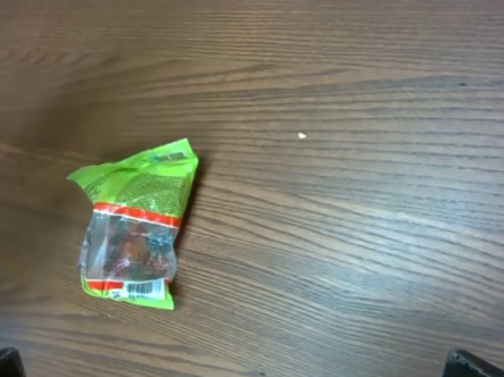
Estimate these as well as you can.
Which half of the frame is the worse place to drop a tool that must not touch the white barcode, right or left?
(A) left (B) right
A
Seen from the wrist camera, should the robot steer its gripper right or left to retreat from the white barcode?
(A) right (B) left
A
